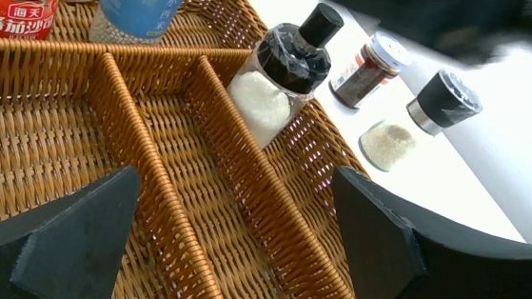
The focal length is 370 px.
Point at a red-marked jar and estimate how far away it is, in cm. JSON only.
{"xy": [366, 71], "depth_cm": 48.0}
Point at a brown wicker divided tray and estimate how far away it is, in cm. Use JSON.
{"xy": [167, 224], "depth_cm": 22.0}
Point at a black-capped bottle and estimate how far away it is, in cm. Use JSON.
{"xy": [285, 71], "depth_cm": 27.6}
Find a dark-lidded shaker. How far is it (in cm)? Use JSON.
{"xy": [428, 114], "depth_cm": 41.1}
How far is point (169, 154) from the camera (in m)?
0.300
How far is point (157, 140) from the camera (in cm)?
30.2
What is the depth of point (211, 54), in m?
0.323
